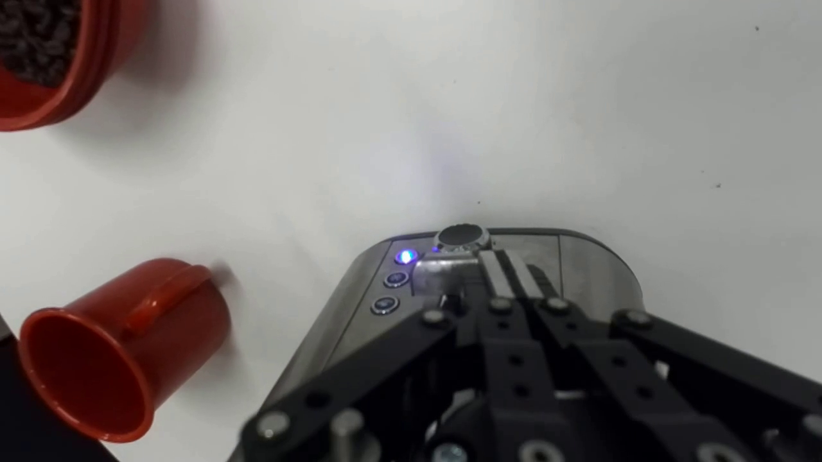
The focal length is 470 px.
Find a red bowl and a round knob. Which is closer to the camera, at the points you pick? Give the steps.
Red bowl: at (55, 104), depth ~ 22.4 cm
Round knob: at (463, 238), depth ~ 20.0 cm
Depths: 20.0 < 22.4
Answer: round knob
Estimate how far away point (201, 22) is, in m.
0.26
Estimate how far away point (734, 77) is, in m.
0.20
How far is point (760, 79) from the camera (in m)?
0.20
